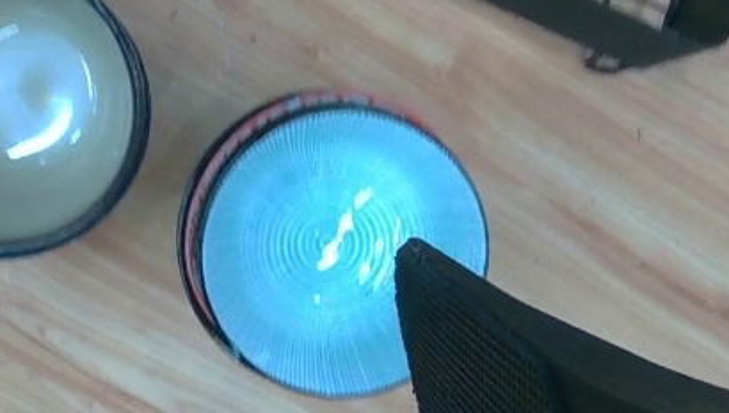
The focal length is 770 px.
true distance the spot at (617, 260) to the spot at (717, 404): 37 cm
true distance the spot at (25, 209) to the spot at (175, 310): 11 cm
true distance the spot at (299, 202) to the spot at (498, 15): 18 cm
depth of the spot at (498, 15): 42 cm
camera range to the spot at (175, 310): 37 cm
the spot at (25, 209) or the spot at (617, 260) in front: the spot at (25, 209)
